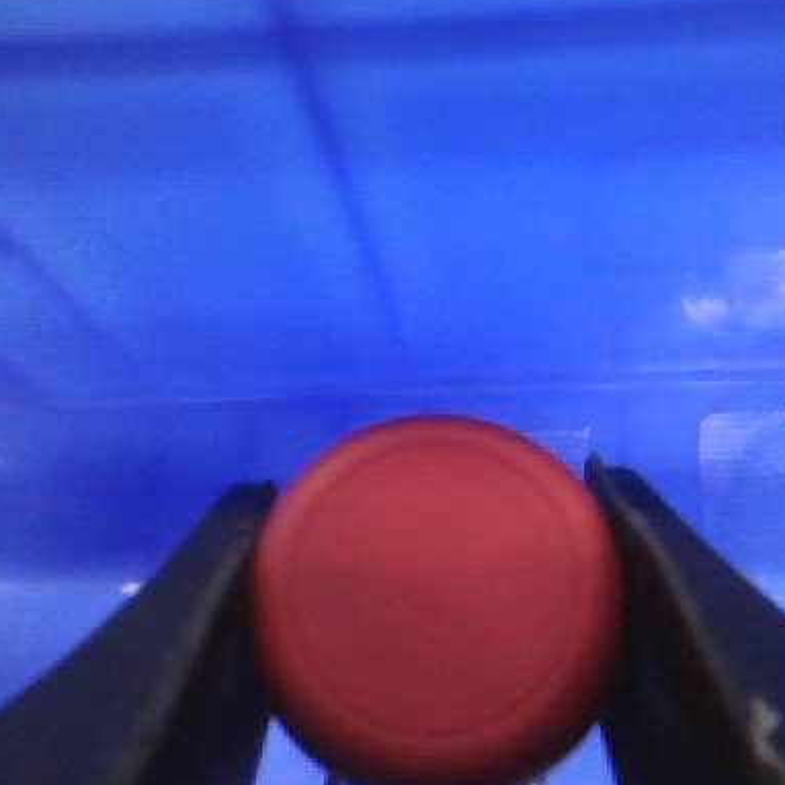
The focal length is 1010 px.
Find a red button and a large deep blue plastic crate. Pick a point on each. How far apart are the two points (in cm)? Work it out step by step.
Red button: at (439, 585), depth ~ 9.9 cm
Large deep blue plastic crate: at (638, 136), depth ~ 15.7 cm
Difference across the image ~ 6.1 cm
Depth difference = 15.7 - 9.9 = 5.8 cm
Straight-line distance = sqrt(difference across the image**2 + depth difference**2) = sqrt(6.1**2 + 5.8**2) = 8.4 cm
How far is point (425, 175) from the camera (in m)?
0.17
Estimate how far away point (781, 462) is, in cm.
23.0
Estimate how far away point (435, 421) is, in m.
0.11
